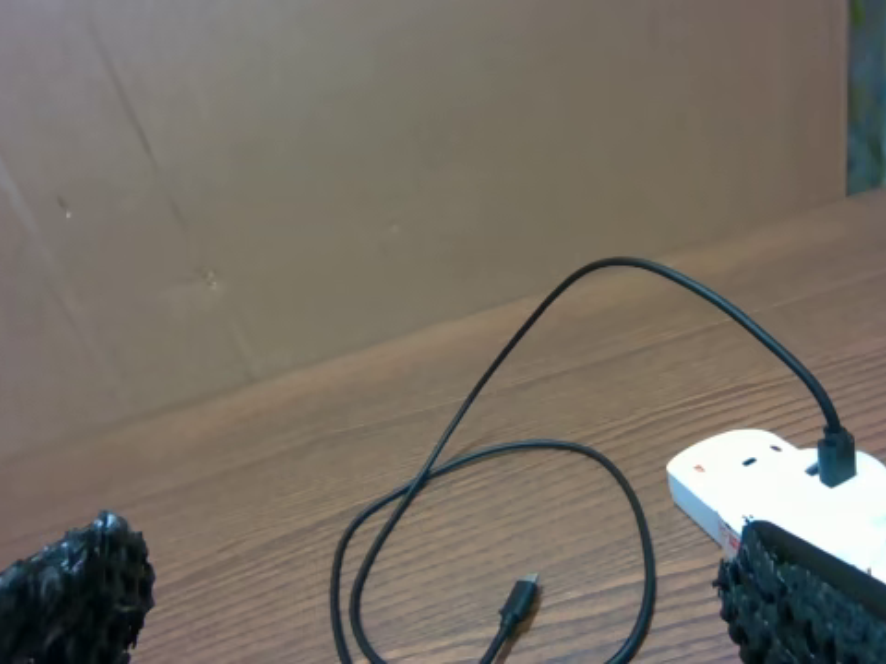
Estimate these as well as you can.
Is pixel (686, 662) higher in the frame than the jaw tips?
no
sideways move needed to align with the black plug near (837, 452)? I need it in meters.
right: 0.156 meters
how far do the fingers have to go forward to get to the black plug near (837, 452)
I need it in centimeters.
12.6 centimeters
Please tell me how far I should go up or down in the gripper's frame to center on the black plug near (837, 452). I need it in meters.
down: 0.073 meters
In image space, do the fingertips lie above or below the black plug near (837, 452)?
below
